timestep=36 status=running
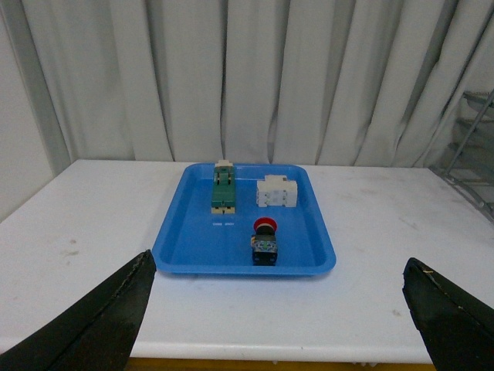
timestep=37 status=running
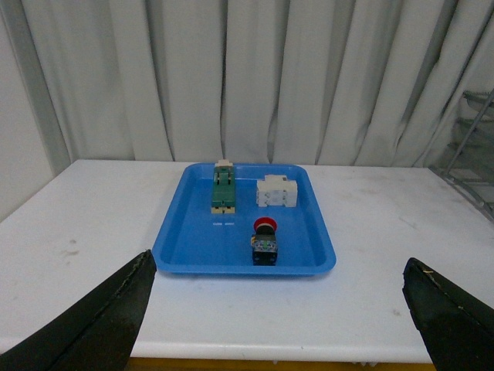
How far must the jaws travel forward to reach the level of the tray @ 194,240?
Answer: 31.5 centimeters
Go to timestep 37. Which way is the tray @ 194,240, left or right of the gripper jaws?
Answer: Left
